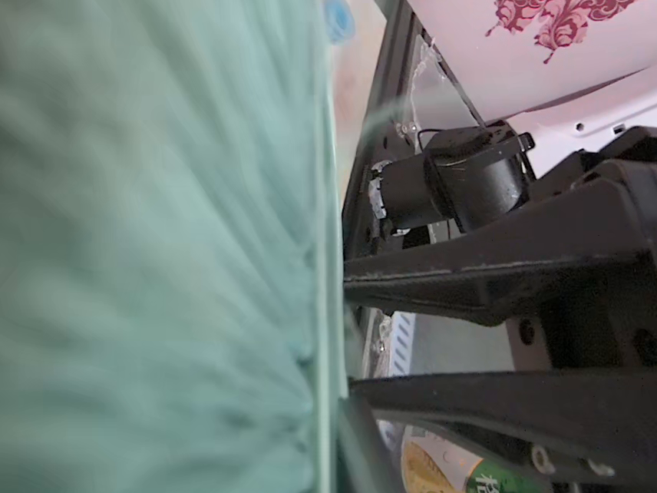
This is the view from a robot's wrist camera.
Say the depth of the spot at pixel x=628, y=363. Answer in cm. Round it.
Close to 15cm.

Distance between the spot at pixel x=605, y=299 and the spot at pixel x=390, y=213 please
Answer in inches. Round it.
Close to 13in.

